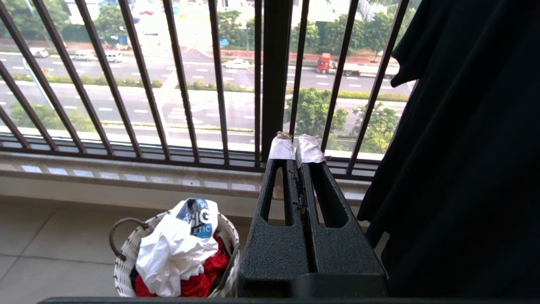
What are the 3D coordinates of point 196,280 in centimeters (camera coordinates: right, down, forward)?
(-21.9, 37.5, 79.7)

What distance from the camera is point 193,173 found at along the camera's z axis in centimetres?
123.2

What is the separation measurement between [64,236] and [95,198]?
216 millimetres

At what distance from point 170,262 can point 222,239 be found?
0.739ft

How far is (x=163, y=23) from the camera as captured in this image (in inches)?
32.10

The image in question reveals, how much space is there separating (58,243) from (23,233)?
7.29 inches

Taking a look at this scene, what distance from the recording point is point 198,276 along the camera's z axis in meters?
0.801

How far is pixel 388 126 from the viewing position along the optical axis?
98.2 centimetres

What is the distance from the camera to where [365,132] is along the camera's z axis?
100.3cm

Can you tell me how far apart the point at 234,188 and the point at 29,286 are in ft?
3.115

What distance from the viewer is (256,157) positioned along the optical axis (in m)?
1.158

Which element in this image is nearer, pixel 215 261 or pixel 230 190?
pixel 215 261

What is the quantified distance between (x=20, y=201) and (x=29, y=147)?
1.094 ft

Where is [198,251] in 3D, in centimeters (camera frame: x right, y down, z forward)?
(-21.7, 29.3, 81.4)

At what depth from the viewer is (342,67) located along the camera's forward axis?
81.9 centimetres

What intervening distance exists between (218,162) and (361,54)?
28.59 inches

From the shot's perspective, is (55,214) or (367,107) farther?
(55,214)

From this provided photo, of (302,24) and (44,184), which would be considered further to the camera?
(44,184)

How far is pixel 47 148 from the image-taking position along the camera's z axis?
1.260 m

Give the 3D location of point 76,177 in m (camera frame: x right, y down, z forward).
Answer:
(-0.895, 0.115, 1.241)

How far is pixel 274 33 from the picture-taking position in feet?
2.517
